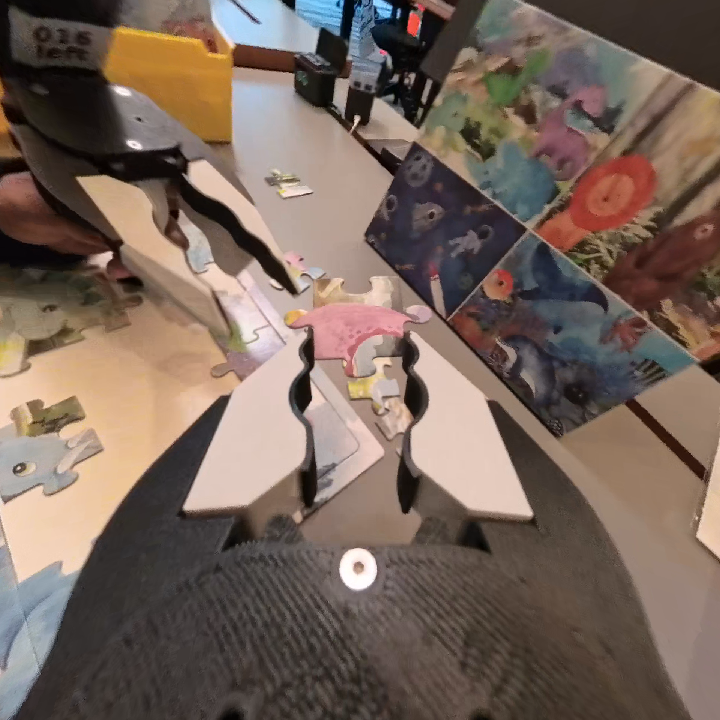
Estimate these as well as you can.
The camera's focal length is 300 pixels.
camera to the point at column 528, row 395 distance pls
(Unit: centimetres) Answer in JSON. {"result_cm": 28}
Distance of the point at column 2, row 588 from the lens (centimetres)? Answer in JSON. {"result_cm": 15}
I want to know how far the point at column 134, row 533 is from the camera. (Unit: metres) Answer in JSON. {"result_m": 0.06}
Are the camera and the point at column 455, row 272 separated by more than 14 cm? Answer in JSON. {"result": true}
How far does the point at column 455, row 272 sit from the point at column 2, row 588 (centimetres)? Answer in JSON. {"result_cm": 37}
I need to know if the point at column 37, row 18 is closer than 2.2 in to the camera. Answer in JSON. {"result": false}
